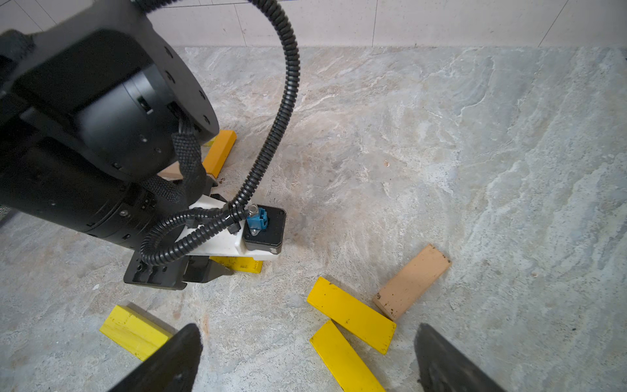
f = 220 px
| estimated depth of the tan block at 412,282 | 23.6 centimeters |
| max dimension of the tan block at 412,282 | 9.0 centimeters |
